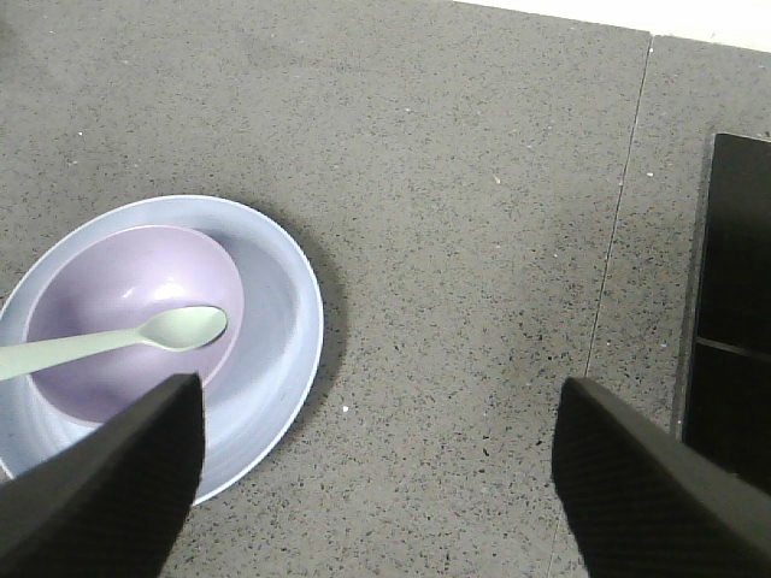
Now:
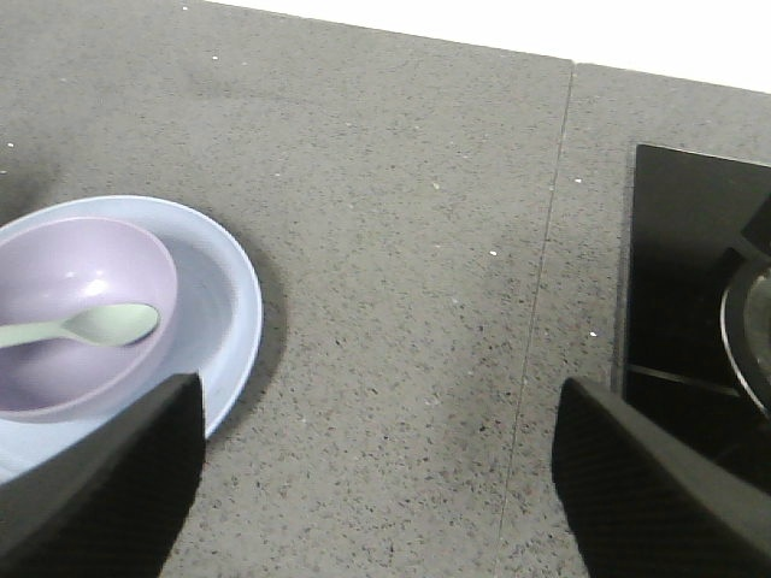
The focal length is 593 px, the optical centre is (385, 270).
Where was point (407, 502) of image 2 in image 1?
[463, 513]
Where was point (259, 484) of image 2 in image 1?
[323, 487]
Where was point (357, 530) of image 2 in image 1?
[415, 536]
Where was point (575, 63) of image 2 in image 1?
[652, 35]
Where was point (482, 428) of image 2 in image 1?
[538, 442]
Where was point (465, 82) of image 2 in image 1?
[531, 60]
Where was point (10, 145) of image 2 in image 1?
[80, 134]
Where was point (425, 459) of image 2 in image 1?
[481, 470]
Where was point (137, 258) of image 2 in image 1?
[205, 262]
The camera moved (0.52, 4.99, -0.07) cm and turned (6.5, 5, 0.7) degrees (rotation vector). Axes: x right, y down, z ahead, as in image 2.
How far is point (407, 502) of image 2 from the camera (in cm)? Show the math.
Match in image 1: (463, 513)
Lens distortion: small
Corrected for the turn = (463, 513) rotated by (-6.5, -5, -0.7) degrees = (417, 593)
Disparity in y = 593 - 502 = 91 px
Pixels from centre = 593 - 270 = 323 px
Depth = (focal length * move down - pixels from centre * move ahead) / disparity = (593 * 4.99 - 323 * (-0.07)) / 91 = (2959.07 - (-22.61)) / 91 = 2981.68 / 91 = 32.8 cm
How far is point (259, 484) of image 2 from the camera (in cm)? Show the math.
Match in image 1: (323, 487)
Lens distortion: small
Corrected for the turn = (323, 487) rotated by (-6.5, -5, -0.7) degrees = (269, 572)
Disparity in y = 572 - 484 = 88 px
Pixels from centre = 572 - 270 = 302 px
Depth = (focal length * move down - pixels from centre * move ahead) / disparity = (593 * 4.99 - 302 * (-0.07)) / 88 = (2959.07 - (-21.14)) / 88 = 2980.21 / 88 = 33.9 cm
